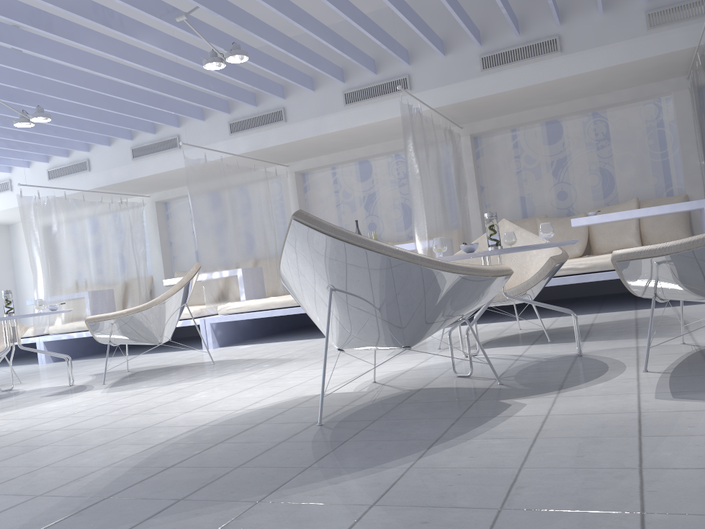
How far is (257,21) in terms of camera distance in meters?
5.00

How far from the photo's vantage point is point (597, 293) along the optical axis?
651cm

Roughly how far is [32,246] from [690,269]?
671 cm

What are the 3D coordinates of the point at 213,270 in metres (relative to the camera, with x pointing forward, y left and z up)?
(6.26, 1.36, -0.06)

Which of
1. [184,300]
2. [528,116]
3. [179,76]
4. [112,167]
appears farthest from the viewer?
[112,167]

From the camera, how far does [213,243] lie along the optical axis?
6.32 m

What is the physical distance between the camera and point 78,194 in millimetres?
8168

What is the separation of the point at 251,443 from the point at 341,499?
2.33 ft

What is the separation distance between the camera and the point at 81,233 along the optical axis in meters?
7.60

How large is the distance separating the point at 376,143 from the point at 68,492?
6.05m

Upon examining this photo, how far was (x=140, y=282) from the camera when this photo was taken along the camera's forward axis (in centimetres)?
852

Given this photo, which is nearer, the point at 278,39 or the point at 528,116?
the point at 278,39

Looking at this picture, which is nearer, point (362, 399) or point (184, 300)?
point (362, 399)

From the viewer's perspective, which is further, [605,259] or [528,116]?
[528,116]

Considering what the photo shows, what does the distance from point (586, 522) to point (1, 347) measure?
496 centimetres

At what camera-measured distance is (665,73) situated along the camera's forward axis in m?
5.96

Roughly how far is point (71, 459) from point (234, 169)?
4935 mm

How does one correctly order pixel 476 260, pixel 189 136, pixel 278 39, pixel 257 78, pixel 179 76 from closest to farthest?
pixel 476 260, pixel 278 39, pixel 179 76, pixel 257 78, pixel 189 136

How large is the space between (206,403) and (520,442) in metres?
1.73

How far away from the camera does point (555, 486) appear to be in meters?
1.35

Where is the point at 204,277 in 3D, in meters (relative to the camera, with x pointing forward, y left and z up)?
(6.15, 1.42, -0.12)

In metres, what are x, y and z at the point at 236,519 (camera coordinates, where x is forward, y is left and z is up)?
(1.40, 0.26, -0.56)

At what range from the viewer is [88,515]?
156 cm
